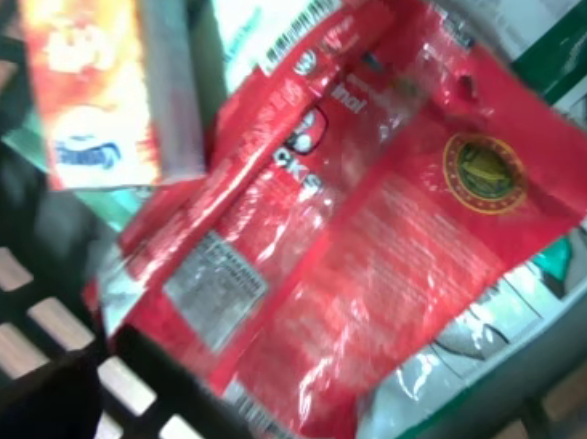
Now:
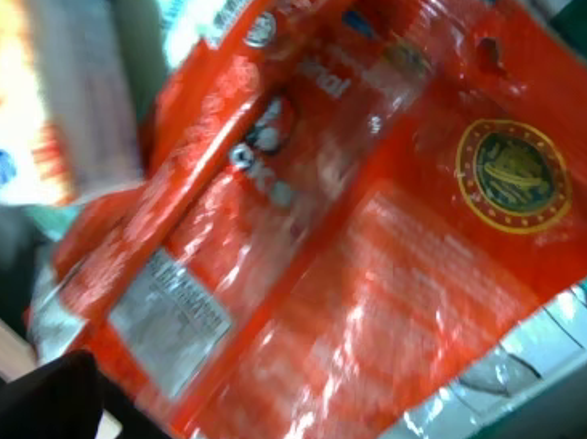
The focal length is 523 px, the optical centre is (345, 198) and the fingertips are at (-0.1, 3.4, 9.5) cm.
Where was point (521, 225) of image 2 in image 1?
[490, 207]
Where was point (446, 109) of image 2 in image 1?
[435, 124]
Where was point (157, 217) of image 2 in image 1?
[216, 200]
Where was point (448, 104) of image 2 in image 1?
[436, 121]
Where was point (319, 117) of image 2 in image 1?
[343, 127]
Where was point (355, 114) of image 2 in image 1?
[369, 126]
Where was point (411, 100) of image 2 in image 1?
[410, 117]
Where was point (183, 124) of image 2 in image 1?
[241, 130]
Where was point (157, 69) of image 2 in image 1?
[219, 91]
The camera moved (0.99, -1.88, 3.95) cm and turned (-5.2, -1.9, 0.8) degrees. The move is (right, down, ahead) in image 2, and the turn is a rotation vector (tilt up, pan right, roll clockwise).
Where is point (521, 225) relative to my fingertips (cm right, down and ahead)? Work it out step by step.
In image 1: (490, 207)
Lens distortion: small
With the camera's turn undone = (490, 207) rotated by (5.2, 1.9, -0.8) degrees = (509, 157)
Disparity in y = 157 - 225 = -68 px
Pixels from centre = 157 - 198 = -41 px
Depth = (focal length * move down - pixels from centre * move ahead) / disparity = (523 * (-1.88) - (-41) * 3.95) / (-68) = (-983.24 - (-161.95)) / (-68) = -821.29 / (-68) = 12.1 cm
Right of the camera = (x - centre x) * depth / focal length = (521 - 345) * 12.1 / 523 = 4.1 cm
Down from the camera = (y - centre y) * depth / focal length = (225 - 198) * 12.1 / 523 = 0.6 cm
Offset = (right, down, depth) - fingertips = (4.1, 0.6, 12.1) - (-0.1, 3.4, 9.5) = (4.2, -2.8, 2.6) cm
Would closing now pinch that exact spot? no
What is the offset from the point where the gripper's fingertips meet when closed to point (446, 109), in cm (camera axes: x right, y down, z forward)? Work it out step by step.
In image 1: (435, 124)
Lens distortion: small
With the camera's turn undone = (435, 124) rotated by (5.2, 1.9, -0.8) degrees = (453, 73)
Disparity in y = 73 - 109 = -36 px
Pixels from centre = 73 - 198 = -125 px
Depth = (focal length * move down - pixels from centre * move ahead) / disparity = (523 * (-1.88) - (-125) * 3.95) / (-36) = (-983.24 - (-493.75)) / (-36) = -489.49 / (-36) = 13.6 cm
Right of the camera = (x - centre x) * depth / focal length = (446 - 345) * 13.6 / 523 = 2.6 cm
Down from the camera = (y - centre y) * depth / focal length = (109 - 198) * 13.6 / 523 = -2.3 cm
Offset = (right, down, depth) - fingertips = (2.6, -2.3, 13.6) - (-0.1, 3.4, 9.5) = (2.7, -5.7, 4.1) cm
Would closing now pinch that exact spot? no
